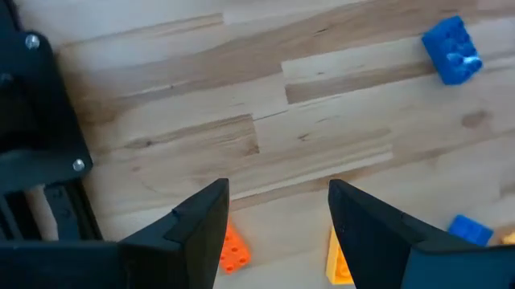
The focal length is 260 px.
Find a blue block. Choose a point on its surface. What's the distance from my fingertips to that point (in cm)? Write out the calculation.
Where the fingertips would meet: at (283, 192), depth ~ 11.0 cm
Blue block: at (447, 41), depth ~ 26.1 cm
Forward = object depth - fingertip depth = 26.1 - 11.0 = 15.1 cm
Right of the fingertips ~ 18.1 cm
Down from the fingertips ~ -12.6 cm
Distance = sqrt(forward**2 + right**2 + down**2) = sqrt(15.1**2 + 18.1**2 + (-12.6)**2) = 26.7 cm
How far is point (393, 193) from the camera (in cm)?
31.0
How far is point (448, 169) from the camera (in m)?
0.315
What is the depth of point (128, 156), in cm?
25.7
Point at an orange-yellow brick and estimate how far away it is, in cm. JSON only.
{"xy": [336, 270], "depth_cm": 29.7}
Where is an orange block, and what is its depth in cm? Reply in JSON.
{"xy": [235, 257], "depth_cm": 27.7}
